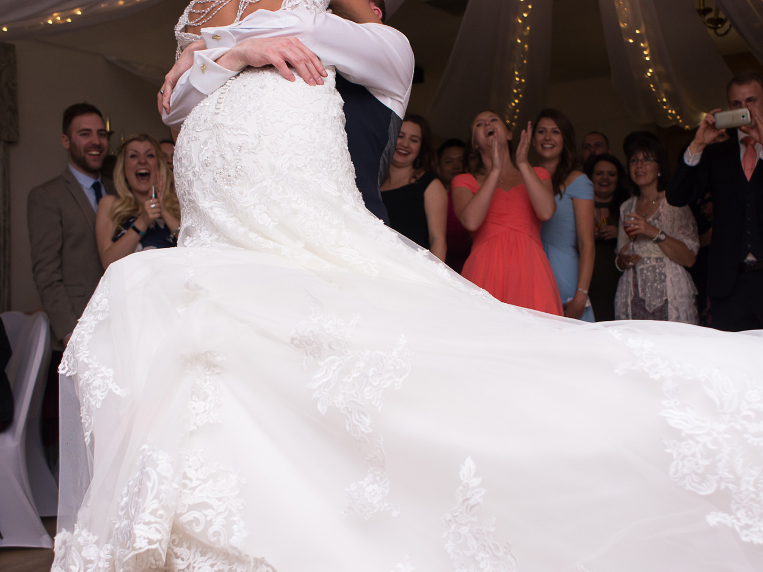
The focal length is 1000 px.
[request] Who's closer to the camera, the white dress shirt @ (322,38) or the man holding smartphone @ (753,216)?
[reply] Between the white dress shirt @ (322,38) and the man holding smartphone @ (753,216), the one that comes first in depth is the white dress shirt.
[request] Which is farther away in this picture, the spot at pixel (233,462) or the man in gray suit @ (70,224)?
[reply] When the spot at pixel (233,462) and the man in gray suit @ (70,224) are compared by camera distance, the farther is the man in gray suit @ (70,224).
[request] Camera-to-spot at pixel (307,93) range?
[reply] The spot at pixel (307,93) has a depth from the camera of 2.03 metres.
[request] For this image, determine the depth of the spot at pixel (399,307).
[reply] The depth of the spot at pixel (399,307) is 1.87 metres.
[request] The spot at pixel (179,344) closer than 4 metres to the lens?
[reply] Yes
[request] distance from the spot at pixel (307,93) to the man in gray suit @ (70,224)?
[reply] Measured in 3D, the distance from the spot at pixel (307,93) to the man in gray suit @ (70,224) is 2.05 metres.
